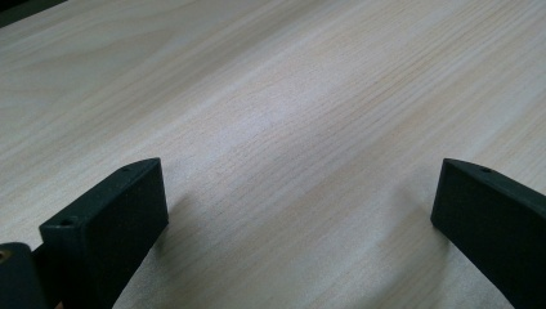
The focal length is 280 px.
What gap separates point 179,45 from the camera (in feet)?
0.611

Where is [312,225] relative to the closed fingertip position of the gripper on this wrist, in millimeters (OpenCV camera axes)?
(9, 26, 18)

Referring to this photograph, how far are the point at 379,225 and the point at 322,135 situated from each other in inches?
2.14

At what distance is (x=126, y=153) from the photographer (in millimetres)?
150

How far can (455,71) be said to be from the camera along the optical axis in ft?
0.567

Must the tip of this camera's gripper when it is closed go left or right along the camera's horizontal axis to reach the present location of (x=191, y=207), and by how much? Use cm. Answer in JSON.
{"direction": "left", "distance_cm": 4.9}

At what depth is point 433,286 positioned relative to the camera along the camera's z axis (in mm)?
120

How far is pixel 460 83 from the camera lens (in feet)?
0.554

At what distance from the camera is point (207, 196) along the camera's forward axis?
0.138 m

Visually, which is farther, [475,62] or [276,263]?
[475,62]

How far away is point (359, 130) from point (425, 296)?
0.084 metres

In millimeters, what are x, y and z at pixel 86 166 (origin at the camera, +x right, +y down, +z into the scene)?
(-99, 6, 147)

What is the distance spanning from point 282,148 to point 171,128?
0.208ft

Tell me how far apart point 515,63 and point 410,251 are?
0.146 metres

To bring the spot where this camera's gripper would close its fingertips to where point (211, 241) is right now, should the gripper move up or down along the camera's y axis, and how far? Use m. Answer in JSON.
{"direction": "down", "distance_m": 0.032}

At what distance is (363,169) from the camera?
0.144m

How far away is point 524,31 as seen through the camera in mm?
190

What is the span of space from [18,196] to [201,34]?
5.55 inches

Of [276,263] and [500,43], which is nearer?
[276,263]

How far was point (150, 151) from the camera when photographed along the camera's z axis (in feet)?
0.493

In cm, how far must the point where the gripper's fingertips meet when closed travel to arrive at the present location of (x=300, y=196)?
2.8

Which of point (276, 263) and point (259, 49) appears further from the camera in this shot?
point (259, 49)

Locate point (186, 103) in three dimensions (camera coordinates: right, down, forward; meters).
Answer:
(-0.051, -0.030, 0.164)

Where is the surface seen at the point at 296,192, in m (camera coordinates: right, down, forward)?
(0.012, 0.019, 0.139)

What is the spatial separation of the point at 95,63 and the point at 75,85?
0.020m
